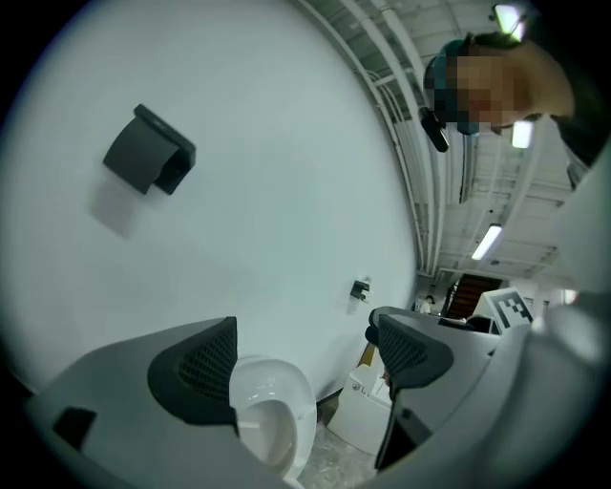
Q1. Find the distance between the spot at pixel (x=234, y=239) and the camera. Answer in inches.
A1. 15.4 inches, roughly.

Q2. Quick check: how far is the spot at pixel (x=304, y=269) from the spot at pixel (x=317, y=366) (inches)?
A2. About 27.5 inches.

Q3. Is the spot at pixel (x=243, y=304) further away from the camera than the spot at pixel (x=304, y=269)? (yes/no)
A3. No

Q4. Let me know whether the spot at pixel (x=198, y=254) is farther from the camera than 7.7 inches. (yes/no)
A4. Yes

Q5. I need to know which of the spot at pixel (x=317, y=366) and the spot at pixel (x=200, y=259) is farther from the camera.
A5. The spot at pixel (x=317, y=366) is the more distant one.

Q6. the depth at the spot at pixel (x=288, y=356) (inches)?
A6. 23.1 inches from the camera.

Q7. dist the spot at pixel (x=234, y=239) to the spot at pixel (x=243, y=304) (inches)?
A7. Just about 8.4 inches.

